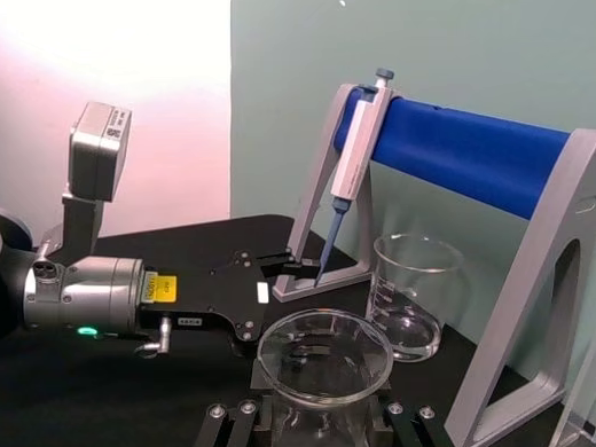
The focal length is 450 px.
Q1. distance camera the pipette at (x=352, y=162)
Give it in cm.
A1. 47.4

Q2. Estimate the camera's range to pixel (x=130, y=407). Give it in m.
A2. 0.403

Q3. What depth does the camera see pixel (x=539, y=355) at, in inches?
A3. 18.5

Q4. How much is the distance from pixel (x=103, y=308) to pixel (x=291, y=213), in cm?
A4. 58.8

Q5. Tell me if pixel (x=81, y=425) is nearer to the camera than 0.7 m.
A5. Yes.

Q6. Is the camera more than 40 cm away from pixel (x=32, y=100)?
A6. Yes.

